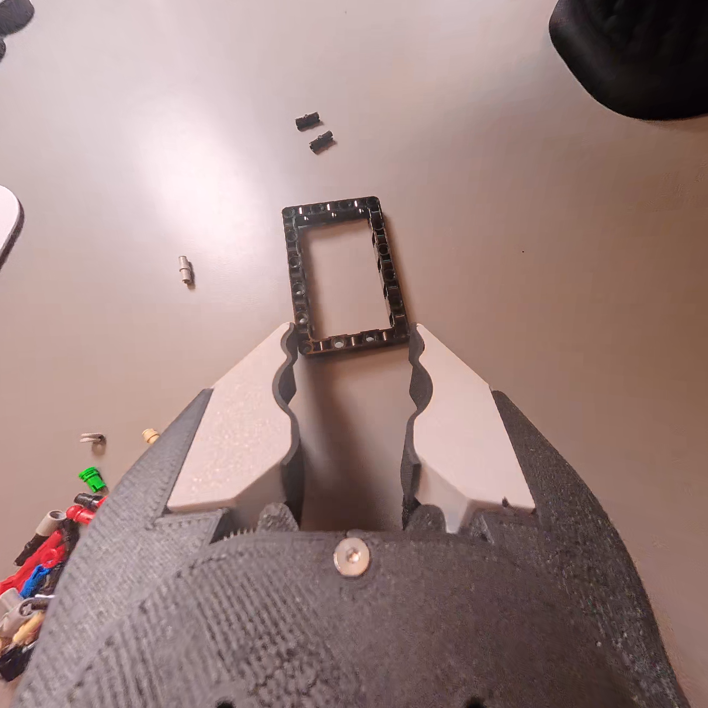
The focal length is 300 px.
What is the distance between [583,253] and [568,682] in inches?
7.25

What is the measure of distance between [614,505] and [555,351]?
0.232 ft

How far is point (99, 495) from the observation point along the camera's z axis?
5.60 inches

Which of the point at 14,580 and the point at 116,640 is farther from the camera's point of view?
the point at 14,580

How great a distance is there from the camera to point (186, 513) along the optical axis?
0.061m

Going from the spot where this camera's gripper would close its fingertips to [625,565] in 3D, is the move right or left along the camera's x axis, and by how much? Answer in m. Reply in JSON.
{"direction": "right", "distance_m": 0.048}

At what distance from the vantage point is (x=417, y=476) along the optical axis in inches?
2.82

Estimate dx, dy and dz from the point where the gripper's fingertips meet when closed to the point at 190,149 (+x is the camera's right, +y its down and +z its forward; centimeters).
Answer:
(-11.0, -12.3, 4.7)

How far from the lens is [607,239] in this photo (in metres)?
0.163

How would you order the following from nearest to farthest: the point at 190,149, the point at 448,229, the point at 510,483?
the point at 510,483 < the point at 448,229 < the point at 190,149

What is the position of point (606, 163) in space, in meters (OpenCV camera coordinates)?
(0.149, -0.113, 0.175)

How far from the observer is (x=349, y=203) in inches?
6.83

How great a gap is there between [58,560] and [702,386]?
0.304 meters

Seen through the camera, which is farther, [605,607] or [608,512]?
[608,512]

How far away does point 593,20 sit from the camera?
18.4 centimetres

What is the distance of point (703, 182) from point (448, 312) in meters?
0.165

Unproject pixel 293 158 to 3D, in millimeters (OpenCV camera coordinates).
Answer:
(-39, -126, 192)

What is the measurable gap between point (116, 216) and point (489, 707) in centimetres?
26.1

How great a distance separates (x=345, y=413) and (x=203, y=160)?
0.623ft

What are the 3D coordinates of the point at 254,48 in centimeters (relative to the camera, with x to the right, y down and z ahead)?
(-7.4, -22.8, 22.1)

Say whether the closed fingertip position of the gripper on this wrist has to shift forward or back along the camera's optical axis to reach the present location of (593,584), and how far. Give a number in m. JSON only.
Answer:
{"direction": "back", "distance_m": 0.102}

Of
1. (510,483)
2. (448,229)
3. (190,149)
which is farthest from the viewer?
(190,149)

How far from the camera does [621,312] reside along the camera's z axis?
0.152m

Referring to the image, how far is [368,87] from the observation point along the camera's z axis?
0.204 metres

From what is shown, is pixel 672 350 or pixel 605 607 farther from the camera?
pixel 672 350

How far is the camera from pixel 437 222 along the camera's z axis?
17.3 cm

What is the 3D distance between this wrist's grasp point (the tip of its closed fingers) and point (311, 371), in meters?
0.032
